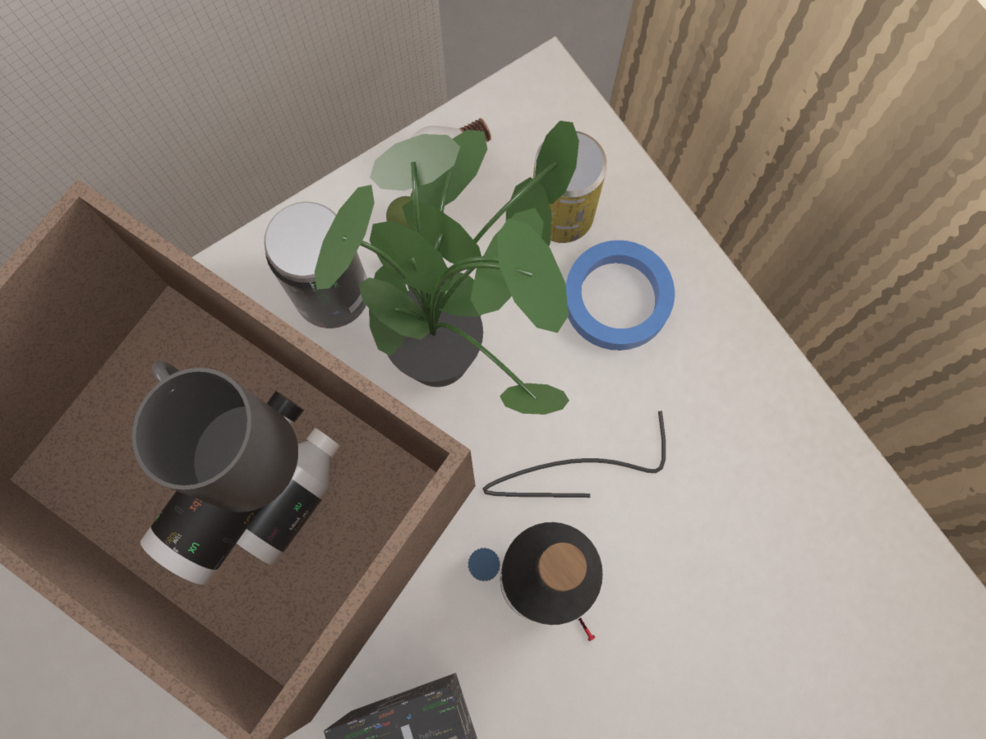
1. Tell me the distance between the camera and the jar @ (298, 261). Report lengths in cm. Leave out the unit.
82.8
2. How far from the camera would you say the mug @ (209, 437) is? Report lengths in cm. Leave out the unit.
81.1
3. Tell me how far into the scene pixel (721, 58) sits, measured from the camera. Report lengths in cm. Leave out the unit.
101.8
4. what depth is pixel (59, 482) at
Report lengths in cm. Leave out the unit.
93.0
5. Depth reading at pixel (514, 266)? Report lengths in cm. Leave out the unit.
64.1
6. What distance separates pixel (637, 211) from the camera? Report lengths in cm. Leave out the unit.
100.0
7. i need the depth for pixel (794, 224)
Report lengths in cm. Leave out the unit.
108.4
